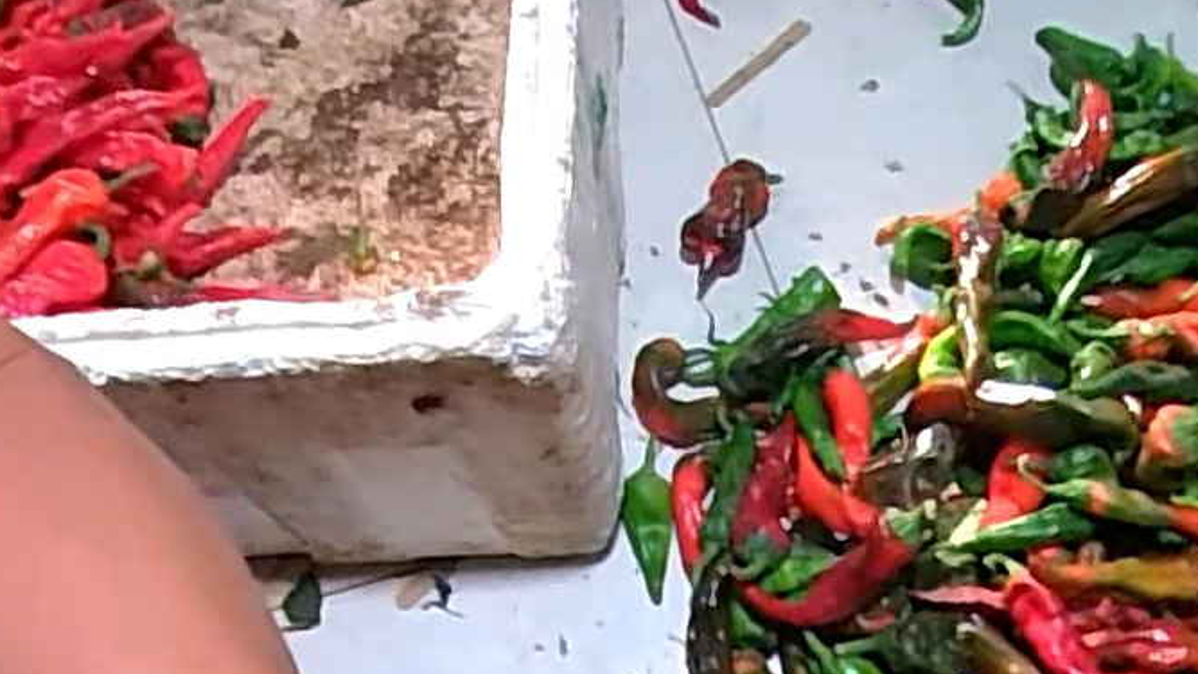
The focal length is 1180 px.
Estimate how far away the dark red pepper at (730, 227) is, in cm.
73.6
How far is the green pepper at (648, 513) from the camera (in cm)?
65.6
